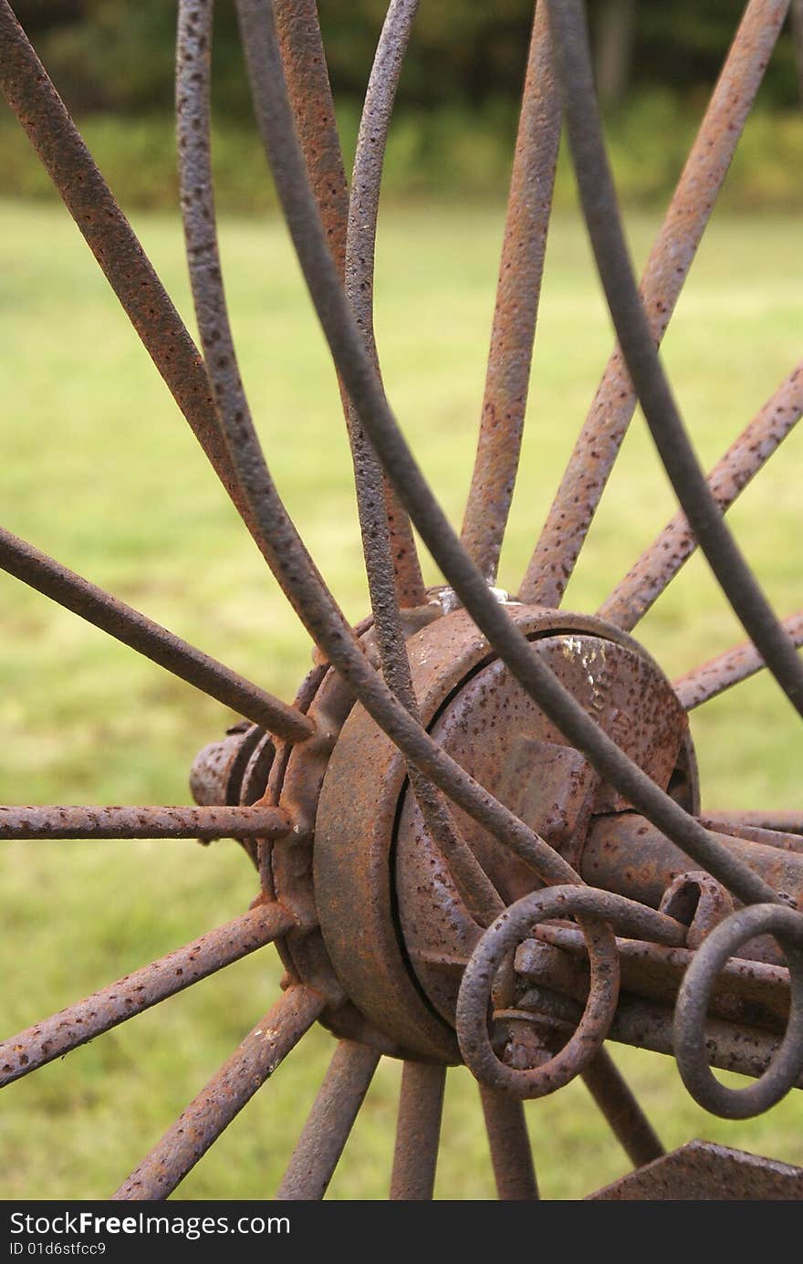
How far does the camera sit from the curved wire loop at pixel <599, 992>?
about 67.1 cm
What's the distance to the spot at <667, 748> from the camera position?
about 78.0 cm
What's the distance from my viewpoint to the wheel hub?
about 72.3 cm
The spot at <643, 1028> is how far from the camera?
about 72.3 cm
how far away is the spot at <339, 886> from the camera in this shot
about 73.5 cm
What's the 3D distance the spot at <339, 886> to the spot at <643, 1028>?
about 10.8 cm
